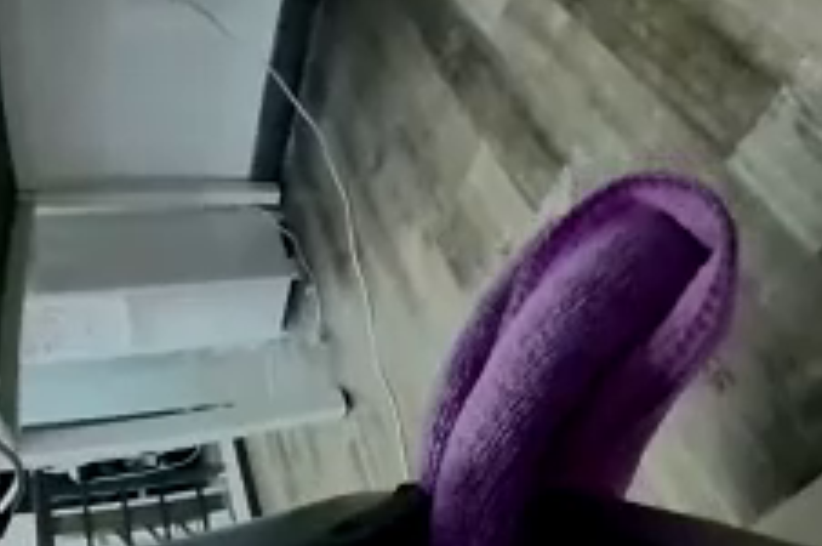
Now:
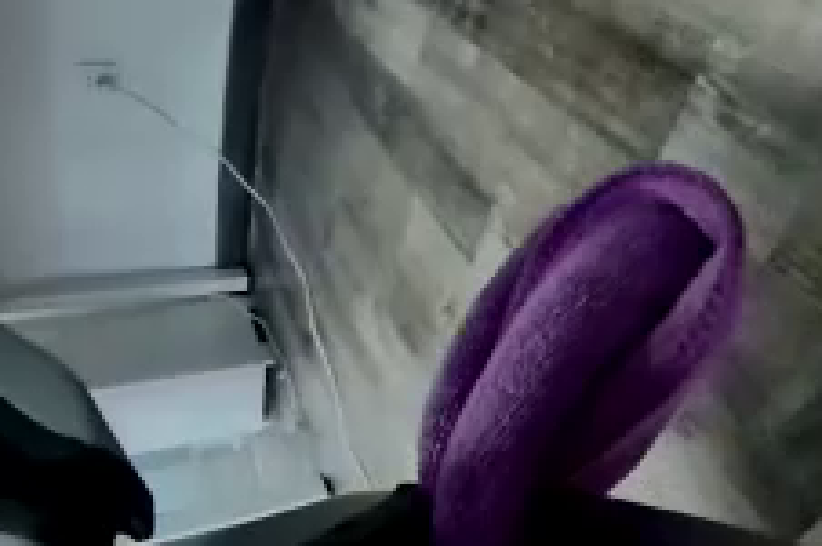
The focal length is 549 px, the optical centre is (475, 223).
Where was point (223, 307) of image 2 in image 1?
[254, 219]
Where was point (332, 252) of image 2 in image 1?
[382, 180]
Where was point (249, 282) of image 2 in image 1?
[281, 196]
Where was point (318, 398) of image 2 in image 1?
[346, 316]
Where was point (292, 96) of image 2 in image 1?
[351, 20]
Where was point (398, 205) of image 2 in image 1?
[462, 147]
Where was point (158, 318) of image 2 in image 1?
[188, 224]
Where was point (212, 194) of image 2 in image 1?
[256, 106]
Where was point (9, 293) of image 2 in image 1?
[45, 187]
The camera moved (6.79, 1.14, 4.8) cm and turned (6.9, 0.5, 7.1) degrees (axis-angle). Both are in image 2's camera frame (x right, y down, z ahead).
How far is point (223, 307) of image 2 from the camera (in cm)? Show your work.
In image 1: (254, 219)
Lens distortion: too large to triangulate
Estimated depth ≈ 145.3 cm
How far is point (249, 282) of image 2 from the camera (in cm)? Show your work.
In image 1: (281, 196)
Lens distortion: too large to triangulate
Estimated depth ≈ 149.1 cm
